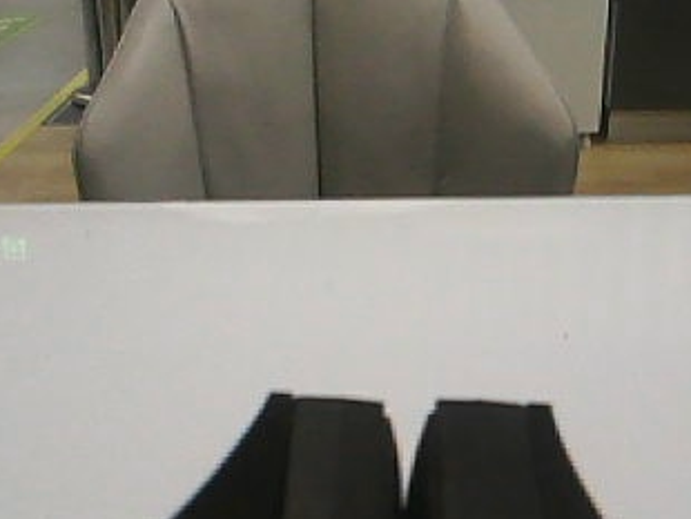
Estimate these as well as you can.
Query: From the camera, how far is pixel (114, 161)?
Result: Along the camera's viewing axis, pixel (114, 161) is 1034 mm out.
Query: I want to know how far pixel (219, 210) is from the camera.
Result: In camera coordinates, pixel (219, 210) has a depth of 887 mm.
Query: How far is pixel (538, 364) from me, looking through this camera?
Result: From the viewpoint of this photo, pixel (538, 364) is 640 mm away.
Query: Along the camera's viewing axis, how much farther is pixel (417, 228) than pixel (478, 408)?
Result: Seen from the camera, pixel (417, 228) lies further off than pixel (478, 408) by about 726 mm.
